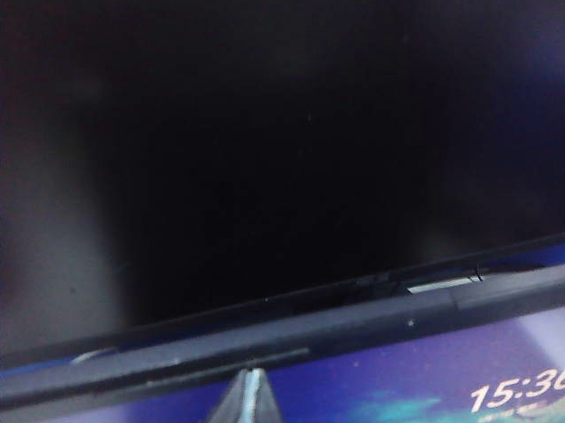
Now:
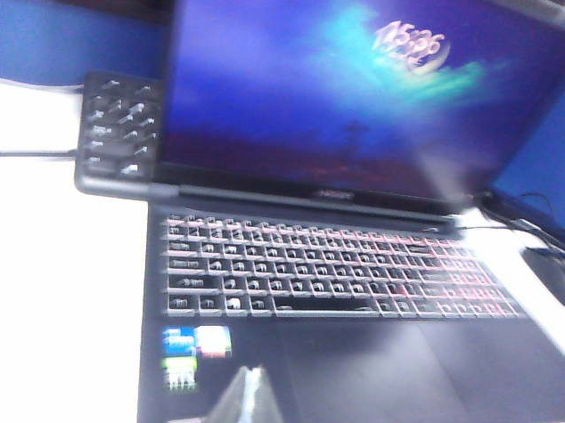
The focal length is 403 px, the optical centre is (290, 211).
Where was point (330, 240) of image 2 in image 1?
out of view
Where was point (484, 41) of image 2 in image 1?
out of view
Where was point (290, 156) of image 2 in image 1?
out of view
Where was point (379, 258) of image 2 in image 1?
out of view
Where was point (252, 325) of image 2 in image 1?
out of view
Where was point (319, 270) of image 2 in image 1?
out of view
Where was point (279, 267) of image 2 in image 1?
out of view
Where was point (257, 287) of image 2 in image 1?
out of view
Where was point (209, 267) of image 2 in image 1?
out of view
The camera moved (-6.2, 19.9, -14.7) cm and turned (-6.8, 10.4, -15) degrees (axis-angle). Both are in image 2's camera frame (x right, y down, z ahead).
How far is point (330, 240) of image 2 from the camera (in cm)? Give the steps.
Match in image 1: out of view, so can't triangulate
Depth by eye ≈ 38.4 cm
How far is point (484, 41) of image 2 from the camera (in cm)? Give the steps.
Match in image 1: out of view, so can't triangulate
Depth by eye ≈ 33.3 cm
